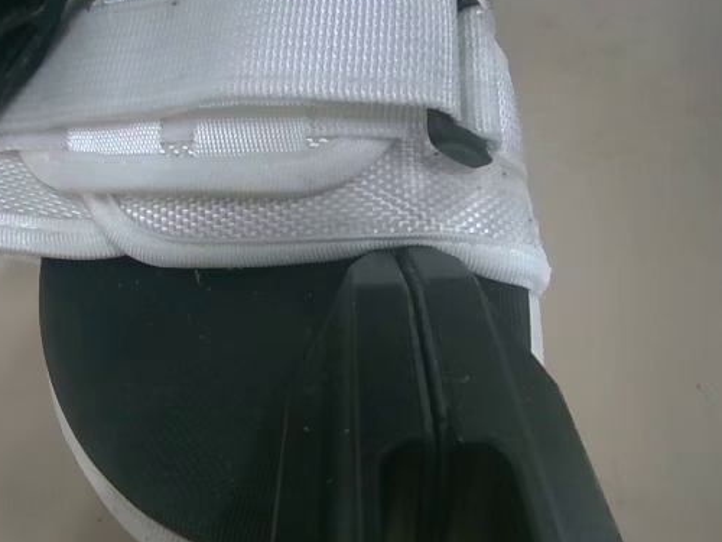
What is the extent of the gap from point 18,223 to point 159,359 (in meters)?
0.039

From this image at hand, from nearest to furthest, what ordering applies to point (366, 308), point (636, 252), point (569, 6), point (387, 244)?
point (366, 308) < point (387, 244) < point (636, 252) < point (569, 6)

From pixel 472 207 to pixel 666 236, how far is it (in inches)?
2.25

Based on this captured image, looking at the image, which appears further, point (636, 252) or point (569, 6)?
point (569, 6)

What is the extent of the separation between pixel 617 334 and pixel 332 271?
0.059 m

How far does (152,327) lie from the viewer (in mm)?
98

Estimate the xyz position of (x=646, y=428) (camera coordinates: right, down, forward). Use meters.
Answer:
(0.051, 0.028, 0.102)

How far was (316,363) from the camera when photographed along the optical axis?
0.066 m

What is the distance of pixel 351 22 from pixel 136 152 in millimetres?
46

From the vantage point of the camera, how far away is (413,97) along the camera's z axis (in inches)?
3.30

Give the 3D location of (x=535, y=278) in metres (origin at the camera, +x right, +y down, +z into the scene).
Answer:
(0.031, 0.001, 0.104)

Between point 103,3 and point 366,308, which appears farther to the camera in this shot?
point 103,3

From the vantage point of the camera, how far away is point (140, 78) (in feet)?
0.332

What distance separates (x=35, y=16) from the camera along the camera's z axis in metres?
0.096

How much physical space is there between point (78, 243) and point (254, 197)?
0.035m

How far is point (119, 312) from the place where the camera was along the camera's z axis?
0.329 ft

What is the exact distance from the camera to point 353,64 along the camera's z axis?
0.084 metres

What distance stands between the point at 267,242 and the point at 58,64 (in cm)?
5.5

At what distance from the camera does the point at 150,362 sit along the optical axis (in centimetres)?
9.6

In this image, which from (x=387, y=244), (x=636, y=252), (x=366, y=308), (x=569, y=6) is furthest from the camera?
(x=569, y=6)

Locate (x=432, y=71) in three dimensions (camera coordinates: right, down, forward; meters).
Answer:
(0.011, -0.030, 0.085)

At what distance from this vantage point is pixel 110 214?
0.101m

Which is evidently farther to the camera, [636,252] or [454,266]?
[636,252]
